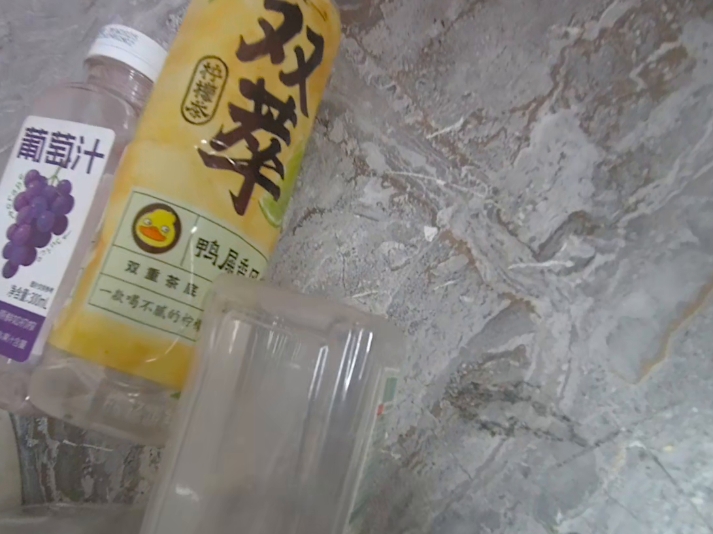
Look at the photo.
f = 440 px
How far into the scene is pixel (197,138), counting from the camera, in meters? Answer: Approximately 0.148 m.
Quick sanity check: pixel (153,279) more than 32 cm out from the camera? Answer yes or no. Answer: no
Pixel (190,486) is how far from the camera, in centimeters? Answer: I'd estimate 11.5 cm.
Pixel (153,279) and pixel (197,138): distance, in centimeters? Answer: It's about 4.6 cm.
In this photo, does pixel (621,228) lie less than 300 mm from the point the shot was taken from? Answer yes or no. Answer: yes
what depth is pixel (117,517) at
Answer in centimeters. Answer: The depth is 16.9 cm.
